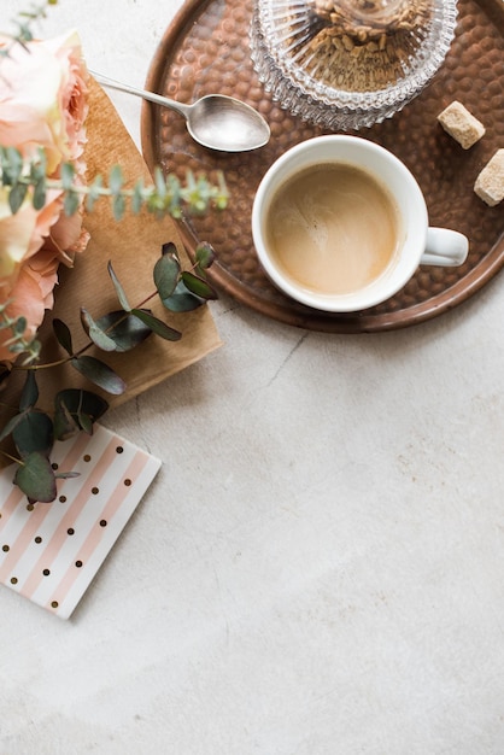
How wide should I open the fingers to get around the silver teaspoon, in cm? 2.7 centimetres
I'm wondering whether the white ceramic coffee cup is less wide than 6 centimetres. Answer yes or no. no
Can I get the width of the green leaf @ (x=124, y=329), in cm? 2.6 centimetres
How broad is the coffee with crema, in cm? 6.9 centimetres
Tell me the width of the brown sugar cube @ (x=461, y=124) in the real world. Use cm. 1.6 centimetres
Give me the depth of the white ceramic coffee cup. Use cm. 64.3 centimetres
